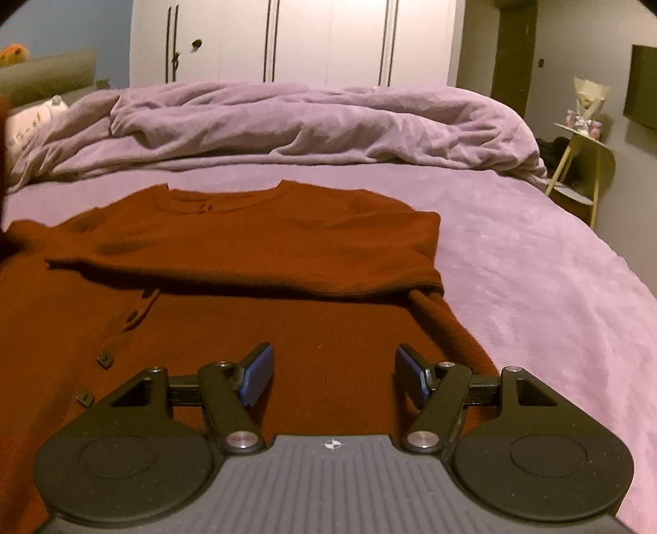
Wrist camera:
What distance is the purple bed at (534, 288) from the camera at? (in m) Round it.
0.25 metres.
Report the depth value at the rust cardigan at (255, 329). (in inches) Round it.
7 inches.
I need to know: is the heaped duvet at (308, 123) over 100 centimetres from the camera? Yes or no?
No.
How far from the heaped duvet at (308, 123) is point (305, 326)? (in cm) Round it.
46 centimetres.
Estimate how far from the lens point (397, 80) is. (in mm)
1756 millimetres.
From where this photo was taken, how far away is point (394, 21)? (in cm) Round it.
148 centimetres.
